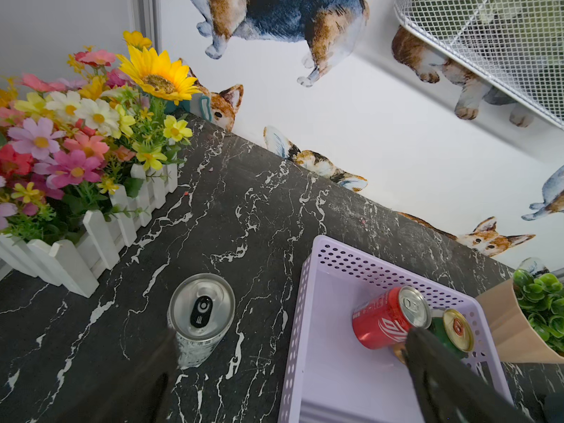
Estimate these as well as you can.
1. Find the distance between point (471, 341) and the camera. Answer in cm. Round it.
approx. 33 cm
2. How long would a straight line from point (354, 132) to point (149, 192) be (cm)? Round it.
approx. 42 cm
3. How far away from the viewer does point (32, 126) sit (cm)? Round it.
approx. 20 cm
4. depth check: point (149, 192) beyond point (354, 132)? Return a boolean.
false
